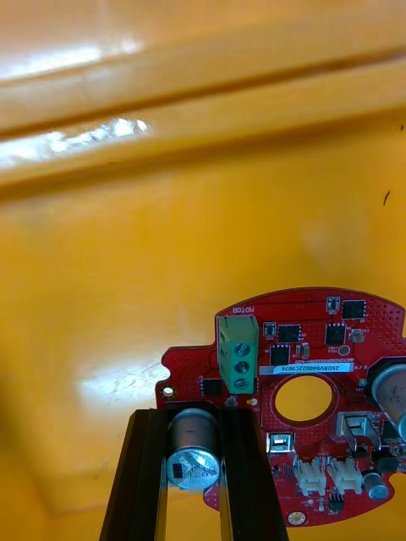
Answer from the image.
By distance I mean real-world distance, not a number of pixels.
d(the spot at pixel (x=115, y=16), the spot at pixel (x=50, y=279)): 5.8 inches
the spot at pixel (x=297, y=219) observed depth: 7.7 inches
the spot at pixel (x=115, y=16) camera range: 6.2 inches
